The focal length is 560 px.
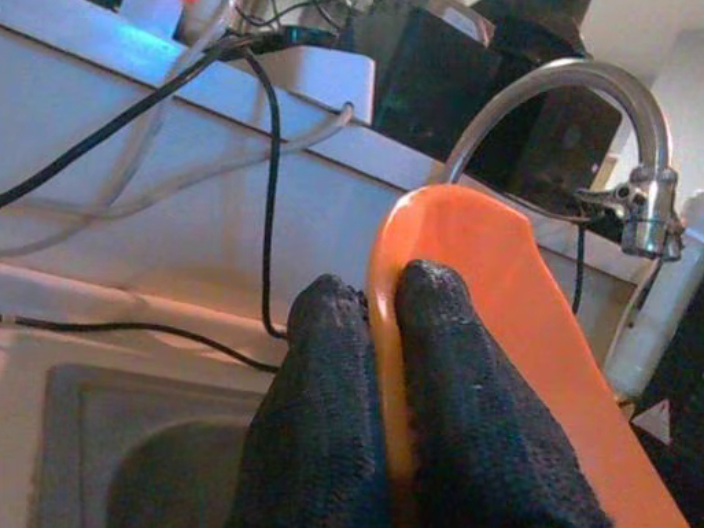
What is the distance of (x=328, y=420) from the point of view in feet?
0.20

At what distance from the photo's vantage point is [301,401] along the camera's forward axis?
0.06 metres

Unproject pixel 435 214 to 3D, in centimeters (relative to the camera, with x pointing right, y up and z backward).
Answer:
(2.2, 1.3, -14.7)

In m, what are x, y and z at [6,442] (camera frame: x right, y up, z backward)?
(-0.194, -0.100, -0.306)

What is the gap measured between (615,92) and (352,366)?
383mm

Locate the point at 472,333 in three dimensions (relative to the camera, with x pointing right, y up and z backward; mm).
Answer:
(16, -9, -75)

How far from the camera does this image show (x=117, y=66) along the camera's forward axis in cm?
37.8

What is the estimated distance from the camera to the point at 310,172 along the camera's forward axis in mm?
495

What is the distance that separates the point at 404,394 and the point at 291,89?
395 mm

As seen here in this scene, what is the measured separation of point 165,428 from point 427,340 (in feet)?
1.17

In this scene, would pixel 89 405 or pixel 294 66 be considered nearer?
pixel 89 405

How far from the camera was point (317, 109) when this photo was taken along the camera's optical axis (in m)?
0.44

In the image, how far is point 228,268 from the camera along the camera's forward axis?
0.49m

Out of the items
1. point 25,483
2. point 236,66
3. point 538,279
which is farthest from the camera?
point 236,66

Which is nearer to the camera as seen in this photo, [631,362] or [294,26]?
[294,26]

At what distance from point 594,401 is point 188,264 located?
353mm

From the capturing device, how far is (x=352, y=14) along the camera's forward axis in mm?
467

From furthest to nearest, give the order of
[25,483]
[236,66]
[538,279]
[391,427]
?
[236,66], [25,483], [538,279], [391,427]

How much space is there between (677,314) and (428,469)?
25.80 inches

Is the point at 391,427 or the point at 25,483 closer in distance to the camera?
the point at 391,427

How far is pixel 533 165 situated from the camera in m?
0.67

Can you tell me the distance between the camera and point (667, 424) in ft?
1.94

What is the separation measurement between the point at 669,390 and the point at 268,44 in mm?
531
